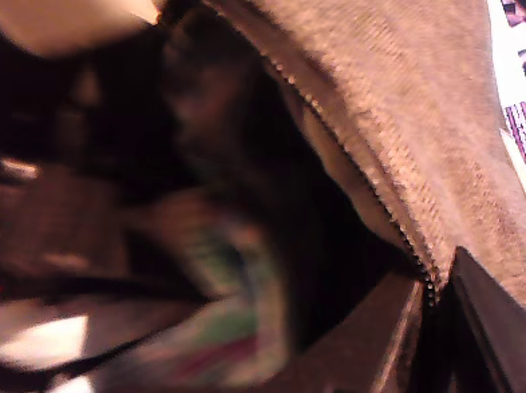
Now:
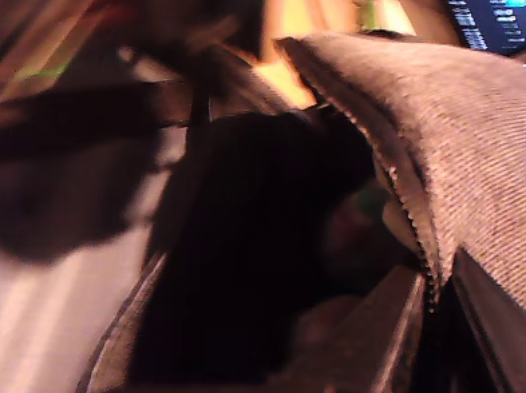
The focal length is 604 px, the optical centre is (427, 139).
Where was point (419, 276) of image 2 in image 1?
on the gripper
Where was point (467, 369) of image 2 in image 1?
on the gripper
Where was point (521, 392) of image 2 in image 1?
on the gripper
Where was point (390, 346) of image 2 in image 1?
on the gripper
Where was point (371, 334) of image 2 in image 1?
on the gripper
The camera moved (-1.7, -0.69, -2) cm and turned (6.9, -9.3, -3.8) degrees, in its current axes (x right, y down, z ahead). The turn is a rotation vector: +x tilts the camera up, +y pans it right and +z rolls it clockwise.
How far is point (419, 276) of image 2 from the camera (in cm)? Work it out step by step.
Same point in image 1: it moves with the camera, so can't triangulate
Depth ≈ 11.4 cm
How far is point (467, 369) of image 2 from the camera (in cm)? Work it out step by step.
Same point in image 1: it moves with the camera, so can't triangulate
Depth ≈ 10.3 cm
